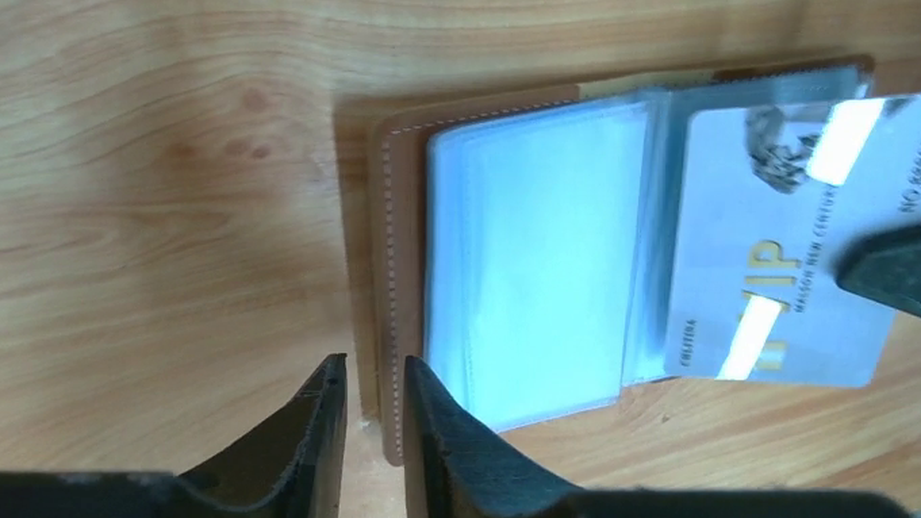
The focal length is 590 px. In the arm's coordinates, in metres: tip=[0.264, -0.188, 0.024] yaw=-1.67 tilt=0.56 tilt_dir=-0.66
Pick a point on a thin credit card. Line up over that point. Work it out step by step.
Thin credit card: at (771, 223)
Going straight down, the gripper lands at: (353, 335)
Gap right in the picture ≈ 0.102 m
Gap up in the picture ≈ 0.035 m
Picture right, in the arm's axes = (cos(yaw), sin(yaw)) = (cos(-1.67), sin(-1.67)) = (-0.099, -0.995)
Picture up, in the arm's axes = (-sin(yaw), cos(yaw)) = (0.995, -0.099)
Move = gap right * picture right + gap up * picture up = 0.102 * (-0.099, -0.995) + 0.035 * (0.995, -0.099) = (0.025, -0.105) m
Target = tip + move = (0.264, -0.188) + (0.025, -0.105) = (0.289, -0.293) m
Distance to move = sqrt(0.025^2 + (-0.105)^2) = 0.108 m
Lined up before moving (within 0.02 m)? 0.108 >= 0.02, so no
